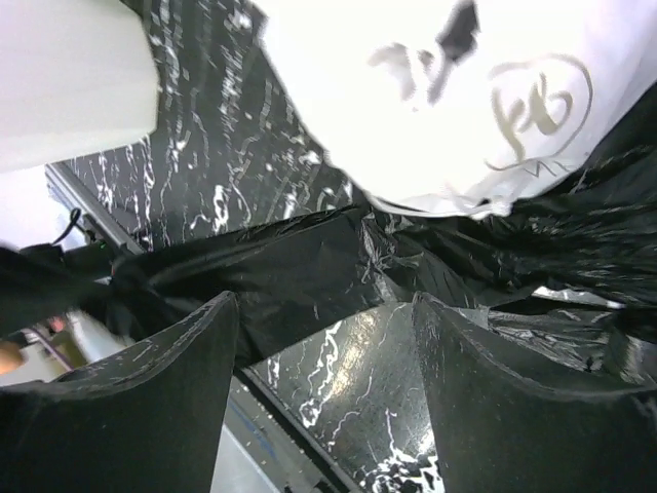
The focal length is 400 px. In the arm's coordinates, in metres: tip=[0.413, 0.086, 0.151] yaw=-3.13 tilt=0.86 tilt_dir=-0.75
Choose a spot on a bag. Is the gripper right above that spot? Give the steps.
Bag: at (455, 107)
Where the gripper would land: (471, 228)
Offset right in the picture: about 0.027 m (measured in the arm's xy plane; from this camera angle, the point appears left of the landing spot)
Offset up in the picture: about 0.069 m
Picture right, in the arm's axes = (cos(yaw), sin(yaw)) = (cos(-3.13), sin(-3.13)) = (-1.000, -0.012)
Picture up, in the arm's axes = (-sin(yaw), cos(yaw)) = (0.012, -1.000)
Move = offset right * picture right + offset up * picture up = 0.027 * (-1.000, -0.012) + 0.069 * (0.012, -1.000) = (-0.026, -0.069) m
New position = tip + move = (0.413, 0.086) + (-0.026, -0.069) = (0.387, 0.017) m
Distance to move = sqrt((-0.026)^2 + (-0.069)^2) = 0.074 m
Lined up (within 0.02 m)? 0.074 >= 0.02, so no
